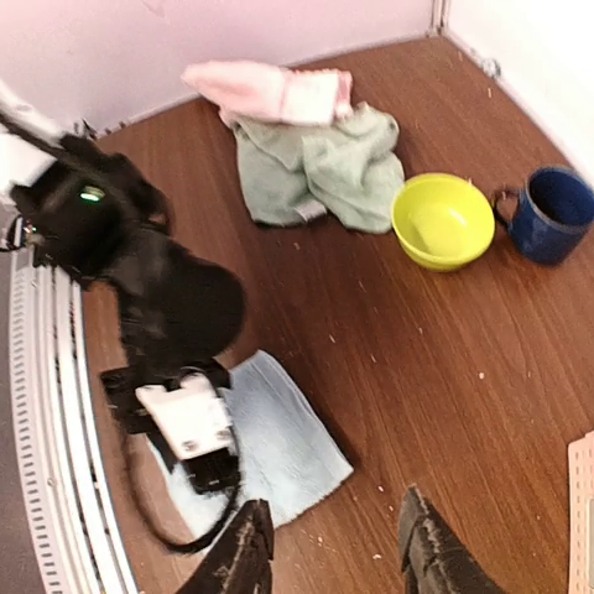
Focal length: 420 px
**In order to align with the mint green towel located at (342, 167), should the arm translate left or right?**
Right.

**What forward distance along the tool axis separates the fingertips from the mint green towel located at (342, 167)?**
42.9 cm.

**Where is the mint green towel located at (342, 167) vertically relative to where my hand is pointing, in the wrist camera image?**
Up: 3.2 cm.

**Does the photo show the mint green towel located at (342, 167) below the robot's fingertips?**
No.

